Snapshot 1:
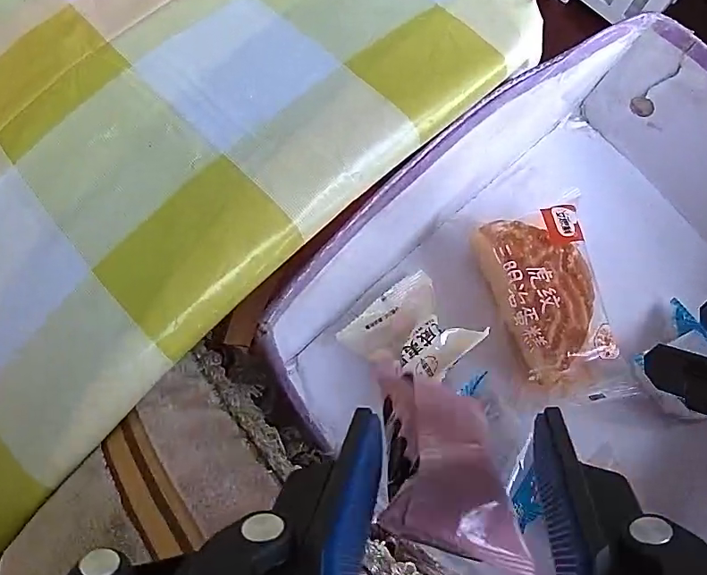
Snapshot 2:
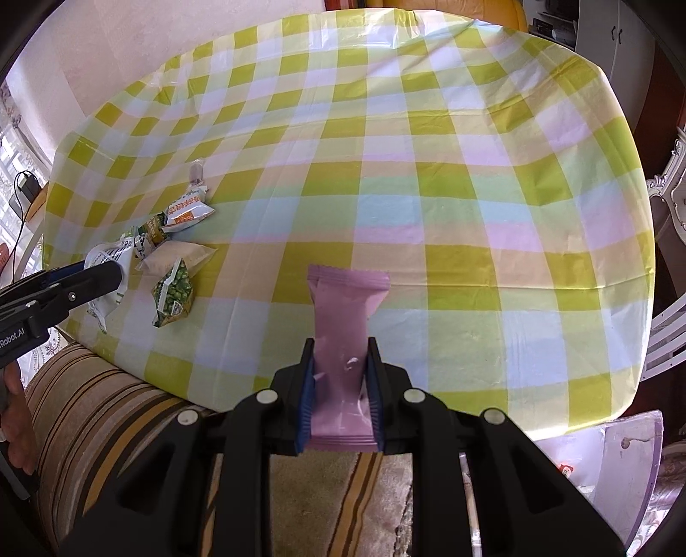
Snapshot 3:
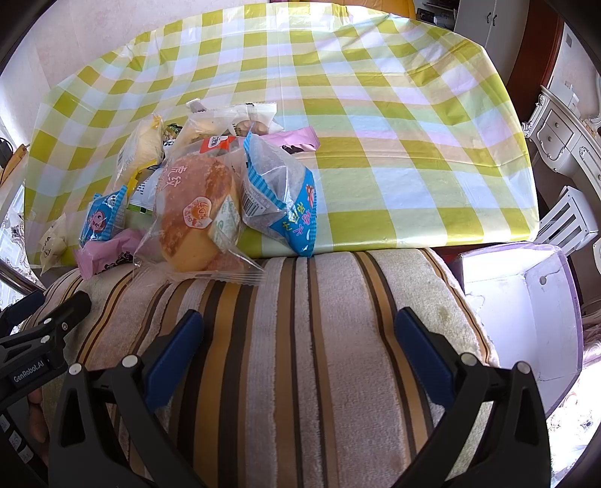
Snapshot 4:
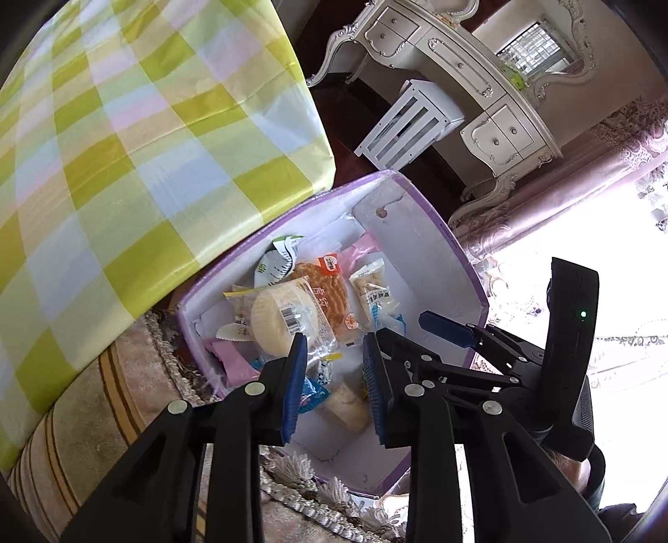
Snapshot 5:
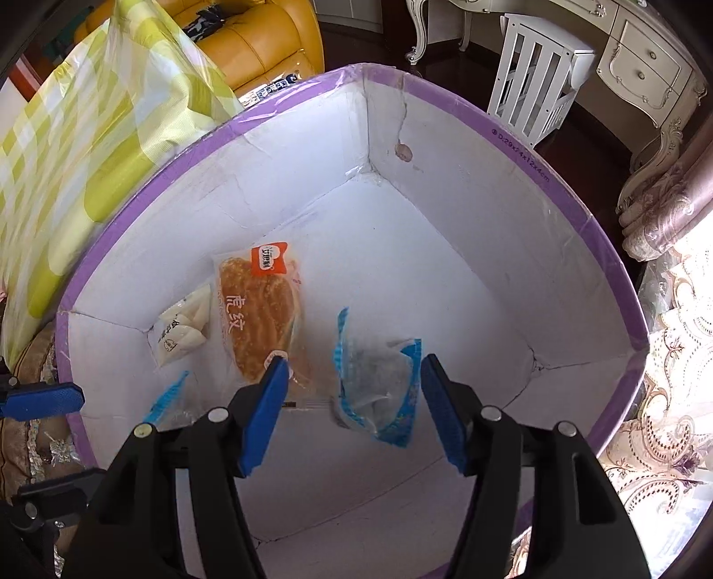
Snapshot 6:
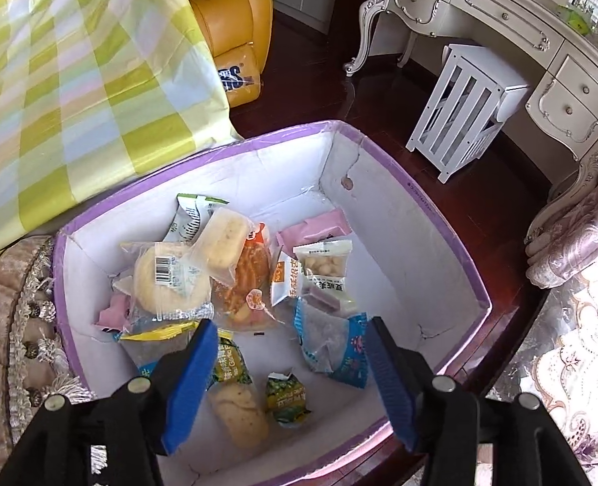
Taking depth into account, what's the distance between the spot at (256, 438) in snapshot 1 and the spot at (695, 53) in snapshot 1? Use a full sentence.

The distance of the spot at (256, 438) in snapshot 1 from the spot at (695, 53) in snapshot 1 is about 32.1 centimetres.

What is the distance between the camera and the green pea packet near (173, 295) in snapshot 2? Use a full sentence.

The green pea packet near (173, 295) in snapshot 2 lies at roughly 17.1 centimetres from the camera.

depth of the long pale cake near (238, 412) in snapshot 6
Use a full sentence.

The z-distance from the camera to the long pale cake near (238, 412) in snapshot 6 is 24.4 centimetres.

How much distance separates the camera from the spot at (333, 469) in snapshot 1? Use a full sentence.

Looking through the camera, the spot at (333, 469) in snapshot 1 is about 9.5 centimetres away.

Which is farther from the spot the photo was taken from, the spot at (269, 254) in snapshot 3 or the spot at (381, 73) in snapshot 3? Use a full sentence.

Of the spot at (269, 254) in snapshot 3 and the spot at (381, 73) in snapshot 3, the one sitting further away is the spot at (381, 73) in snapshot 3.

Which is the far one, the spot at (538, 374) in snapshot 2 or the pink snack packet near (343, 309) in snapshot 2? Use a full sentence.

Comparing the pink snack packet near (343, 309) in snapshot 2 and the spot at (538, 374) in snapshot 2, the more distant object is the spot at (538, 374) in snapshot 2.

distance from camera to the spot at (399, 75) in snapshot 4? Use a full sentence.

The estimated depth of the spot at (399, 75) in snapshot 4 from the camera is 123.2 centimetres.

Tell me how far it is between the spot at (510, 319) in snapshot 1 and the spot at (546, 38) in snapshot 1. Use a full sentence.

The 3D distance between the spot at (510, 319) in snapshot 1 and the spot at (546, 38) in snapshot 1 comes to 97.8 centimetres.

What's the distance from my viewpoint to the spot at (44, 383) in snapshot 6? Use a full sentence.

The spot at (44, 383) in snapshot 6 is at a depth of 12.4 centimetres.

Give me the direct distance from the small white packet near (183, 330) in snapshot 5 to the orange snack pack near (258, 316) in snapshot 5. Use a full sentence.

The vector from the small white packet near (183, 330) in snapshot 5 to the orange snack pack near (258, 316) in snapshot 5 has a length of 7.1 centimetres.

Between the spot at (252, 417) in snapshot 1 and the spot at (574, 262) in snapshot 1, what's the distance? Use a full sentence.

The segment joining the spot at (252, 417) in snapshot 1 and the spot at (574, 262) in snapshot 1 has a length of 19.4 centimetres.

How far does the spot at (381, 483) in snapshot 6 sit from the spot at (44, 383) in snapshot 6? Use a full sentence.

The spot at (381, 483) in snapshot 6 lies at a distance from the spot at (44, 383) in snapshot 6 of about 79.7 centimetres.

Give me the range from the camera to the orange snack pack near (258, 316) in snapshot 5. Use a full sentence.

As far as I can tell, the orange snack pack near (258, 316) in snapshot 5 is 16.7 centimetres from the camera.

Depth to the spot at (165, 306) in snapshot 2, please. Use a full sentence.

The camera sees the spot at (165, 306) in snapshot 2 at a depth of 16.0 centimetres.

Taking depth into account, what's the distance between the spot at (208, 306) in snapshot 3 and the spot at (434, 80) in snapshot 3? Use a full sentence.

The 3D distance between the spot at (208, 306) in snapshot 3 and the spot at (434, 80) in snapshot 3 comes to 48.8 centimetres.

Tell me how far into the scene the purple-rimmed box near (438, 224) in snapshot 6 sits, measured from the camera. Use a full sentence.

The distance from the camera to the purple-rimmed box near (438, 224) in snapshot 6 comes out to 26.1 centimetres.

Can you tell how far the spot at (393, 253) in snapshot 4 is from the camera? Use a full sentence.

The spot at (393, 253) in snapshot 4 has a depth from the camera of 39.7 centimetres.

